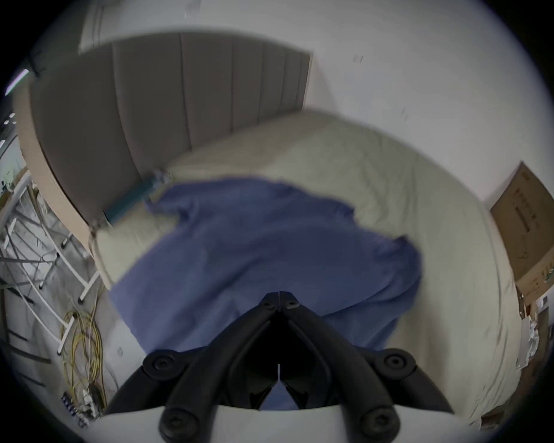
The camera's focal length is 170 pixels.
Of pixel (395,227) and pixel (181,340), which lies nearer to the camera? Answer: pixel (181,340)
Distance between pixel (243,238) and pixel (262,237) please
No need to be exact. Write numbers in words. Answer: twenty-four millimetres
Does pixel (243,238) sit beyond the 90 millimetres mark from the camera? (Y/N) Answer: Y
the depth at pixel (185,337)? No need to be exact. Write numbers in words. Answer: one hundred thirty-three millimetres
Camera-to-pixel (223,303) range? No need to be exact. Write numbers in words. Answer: one hundred sixty-three millimetres
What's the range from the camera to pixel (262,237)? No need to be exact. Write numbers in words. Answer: two hundred nineteen millimetres
